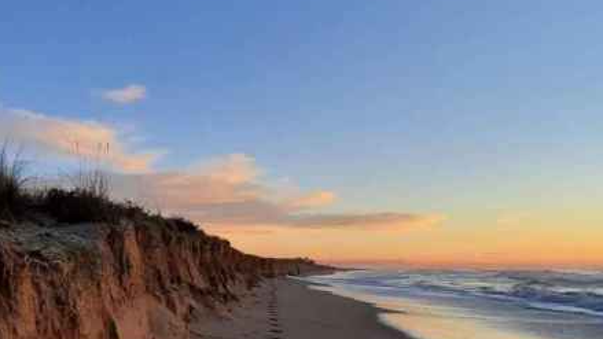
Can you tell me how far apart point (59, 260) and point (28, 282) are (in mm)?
620

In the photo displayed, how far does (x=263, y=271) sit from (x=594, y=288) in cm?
1934

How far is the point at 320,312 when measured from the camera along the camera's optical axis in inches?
703

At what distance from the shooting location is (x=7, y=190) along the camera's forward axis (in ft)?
25.0

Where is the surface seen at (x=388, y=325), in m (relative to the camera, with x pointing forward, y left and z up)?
(15.08, -1.79, -3.32)

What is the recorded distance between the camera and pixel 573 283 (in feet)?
141

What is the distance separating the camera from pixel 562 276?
56776 millimetres

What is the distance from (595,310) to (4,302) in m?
21.1

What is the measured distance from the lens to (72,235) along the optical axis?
275 inches

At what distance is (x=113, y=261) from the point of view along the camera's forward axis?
24.2ft

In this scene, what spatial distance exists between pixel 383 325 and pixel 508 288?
24536mm

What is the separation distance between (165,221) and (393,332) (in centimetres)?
498

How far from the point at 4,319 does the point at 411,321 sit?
13131 mm

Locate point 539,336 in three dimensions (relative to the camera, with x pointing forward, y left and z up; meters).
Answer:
(14.58, -4.74, -3.39)

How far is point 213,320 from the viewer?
39.9 ft

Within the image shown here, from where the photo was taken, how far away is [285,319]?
49.4ft

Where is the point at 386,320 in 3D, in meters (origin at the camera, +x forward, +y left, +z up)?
(16.54, -1.93, -3.51)

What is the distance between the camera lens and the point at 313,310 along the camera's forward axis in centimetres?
1810
